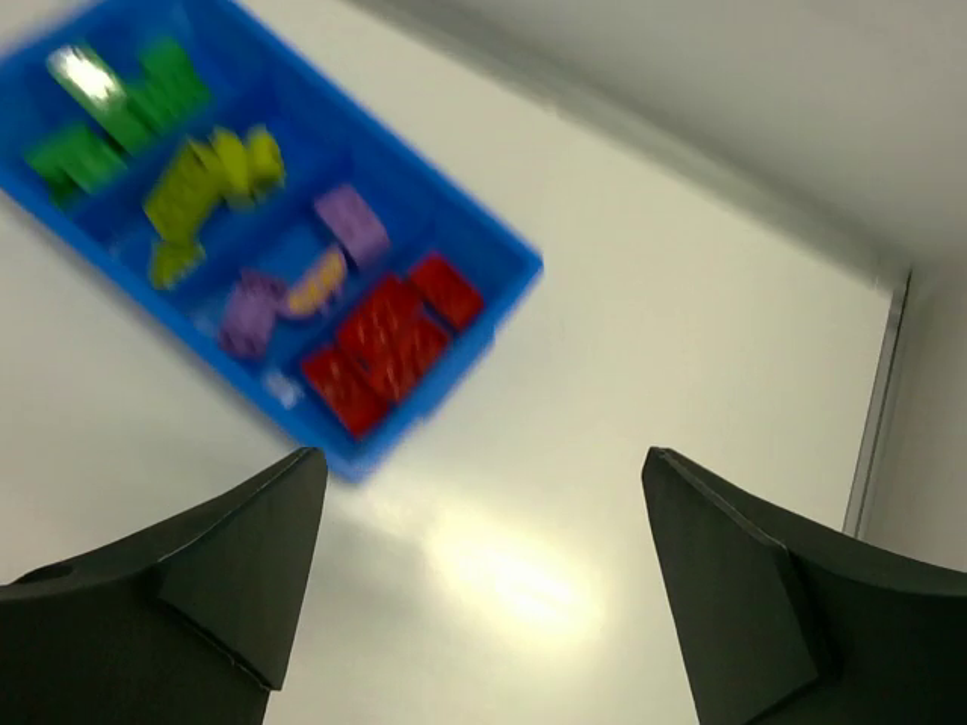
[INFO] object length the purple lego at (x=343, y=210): 58 millimeters
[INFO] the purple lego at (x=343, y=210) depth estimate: 429 millimeters
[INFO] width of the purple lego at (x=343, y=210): 32 millimeters
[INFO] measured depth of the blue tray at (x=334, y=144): 450 millimeters
